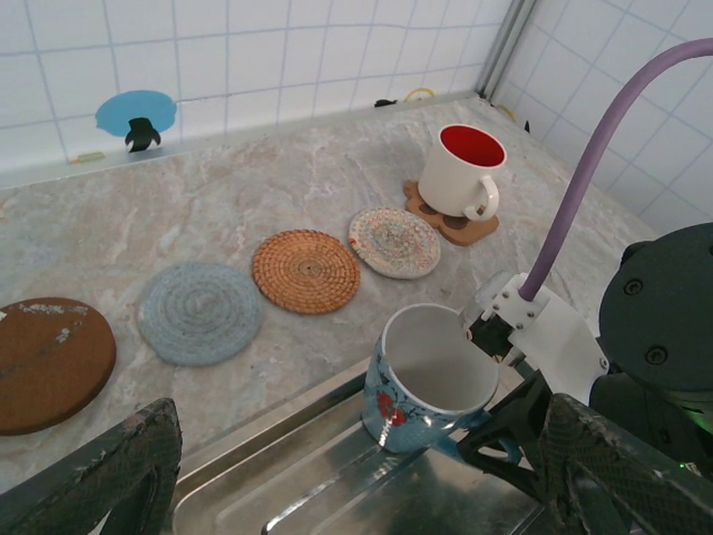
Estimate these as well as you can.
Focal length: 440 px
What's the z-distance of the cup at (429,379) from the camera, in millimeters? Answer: 354 mm
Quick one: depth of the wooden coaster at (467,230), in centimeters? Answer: 52.8 cm
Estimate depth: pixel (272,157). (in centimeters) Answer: 55.2 cm
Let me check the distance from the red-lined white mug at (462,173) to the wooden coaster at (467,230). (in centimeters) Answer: 7.6 cm
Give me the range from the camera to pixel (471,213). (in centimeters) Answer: 51.0 cm
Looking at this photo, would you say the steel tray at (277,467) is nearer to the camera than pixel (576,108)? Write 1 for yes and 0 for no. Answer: 1
